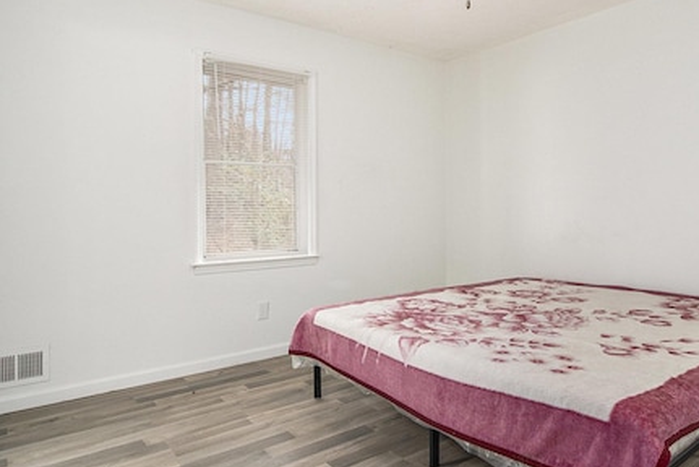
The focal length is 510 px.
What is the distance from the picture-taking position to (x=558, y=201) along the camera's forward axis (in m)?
3.81

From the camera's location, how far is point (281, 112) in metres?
3.90

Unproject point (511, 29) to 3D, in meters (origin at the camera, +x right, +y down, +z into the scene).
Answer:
(1.26, -1.58, 3.85)

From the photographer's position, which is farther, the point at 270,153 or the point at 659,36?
the point at 270,153

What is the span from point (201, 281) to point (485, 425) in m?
2.35

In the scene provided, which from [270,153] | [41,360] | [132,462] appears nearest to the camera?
[132,462]

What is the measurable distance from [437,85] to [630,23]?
5.86 ft

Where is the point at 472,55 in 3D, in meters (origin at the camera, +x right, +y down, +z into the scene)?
(1.10, -1.58, 4.47)

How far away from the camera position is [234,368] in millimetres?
3608

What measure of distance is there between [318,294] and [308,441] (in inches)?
65.9

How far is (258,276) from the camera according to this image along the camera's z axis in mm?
3782

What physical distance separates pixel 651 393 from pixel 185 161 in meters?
2.94

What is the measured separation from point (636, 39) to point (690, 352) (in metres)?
2.34

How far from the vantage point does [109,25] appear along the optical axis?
3210 millimetres

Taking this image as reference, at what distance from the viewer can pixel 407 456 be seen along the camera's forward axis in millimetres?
2273

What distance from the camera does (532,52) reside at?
394 centimetres

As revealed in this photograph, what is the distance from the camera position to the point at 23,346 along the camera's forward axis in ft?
9.96

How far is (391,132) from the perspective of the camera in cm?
441

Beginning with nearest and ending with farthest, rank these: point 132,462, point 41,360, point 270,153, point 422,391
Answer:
point 422,391 → point 132,462 → point 41,360 → point 270,153

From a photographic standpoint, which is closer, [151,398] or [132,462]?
[132,462]

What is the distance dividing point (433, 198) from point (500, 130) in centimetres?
88

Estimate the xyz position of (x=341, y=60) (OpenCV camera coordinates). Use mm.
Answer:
(-53, -1373, 4094)
